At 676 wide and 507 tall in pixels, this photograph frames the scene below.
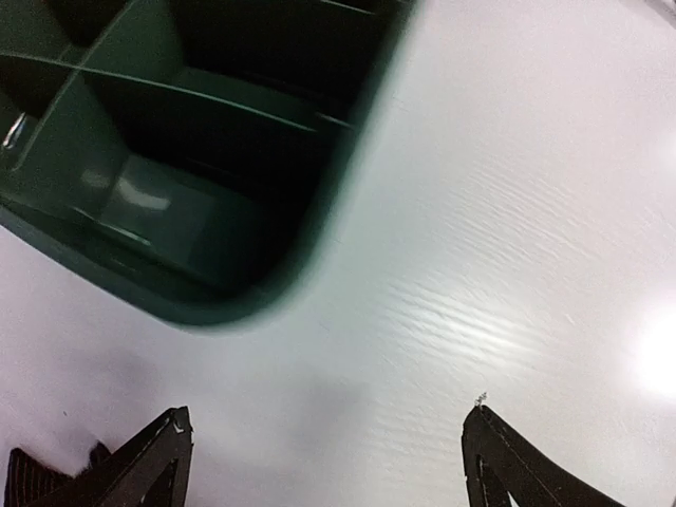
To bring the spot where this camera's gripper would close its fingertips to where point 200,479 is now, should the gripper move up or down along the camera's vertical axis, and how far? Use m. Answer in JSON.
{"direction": "down", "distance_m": 0.059}

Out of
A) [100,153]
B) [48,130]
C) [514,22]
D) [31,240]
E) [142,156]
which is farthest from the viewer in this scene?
[514,22]

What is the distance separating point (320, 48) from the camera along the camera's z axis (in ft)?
0.478

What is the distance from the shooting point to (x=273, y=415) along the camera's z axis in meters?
0.150

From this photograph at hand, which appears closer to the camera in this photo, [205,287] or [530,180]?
[205,287]

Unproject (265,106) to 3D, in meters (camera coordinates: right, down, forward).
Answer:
(-0.033, -0.074, 0.178)

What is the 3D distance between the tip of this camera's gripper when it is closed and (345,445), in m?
0.068

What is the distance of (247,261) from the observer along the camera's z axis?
0.162 meters

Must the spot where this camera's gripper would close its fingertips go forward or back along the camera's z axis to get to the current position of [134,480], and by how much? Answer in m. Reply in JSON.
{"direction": "back", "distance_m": 0.033}

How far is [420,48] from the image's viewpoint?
19.6 cm

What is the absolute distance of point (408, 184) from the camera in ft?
0.576

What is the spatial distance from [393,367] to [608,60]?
30.3cm

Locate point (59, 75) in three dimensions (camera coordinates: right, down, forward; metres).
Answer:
(-0.117, -0.075, 0.114)

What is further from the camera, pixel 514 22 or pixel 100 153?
pixel 514 22

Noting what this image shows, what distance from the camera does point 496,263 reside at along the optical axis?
0.555 feet

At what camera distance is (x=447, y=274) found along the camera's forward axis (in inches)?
6.57

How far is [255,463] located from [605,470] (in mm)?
210

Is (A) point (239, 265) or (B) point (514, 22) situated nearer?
(A) point (239, 265)

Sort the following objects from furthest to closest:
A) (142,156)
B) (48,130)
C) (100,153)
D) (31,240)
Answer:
(142,156) > (100,153) > (48,130) > (31,240)

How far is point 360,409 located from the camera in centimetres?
15.2

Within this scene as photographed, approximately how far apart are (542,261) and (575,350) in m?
0.055

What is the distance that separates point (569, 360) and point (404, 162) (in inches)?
5.61

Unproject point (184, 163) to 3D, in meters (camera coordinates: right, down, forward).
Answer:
(-0.071, -0.041, 0.164)

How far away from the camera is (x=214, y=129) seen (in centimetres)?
12.4

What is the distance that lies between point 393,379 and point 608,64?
30.1 centimetres

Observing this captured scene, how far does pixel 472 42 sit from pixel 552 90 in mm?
64

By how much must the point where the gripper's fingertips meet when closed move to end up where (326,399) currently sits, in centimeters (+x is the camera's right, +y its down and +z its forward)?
(0.0, 1.6, 6.0)
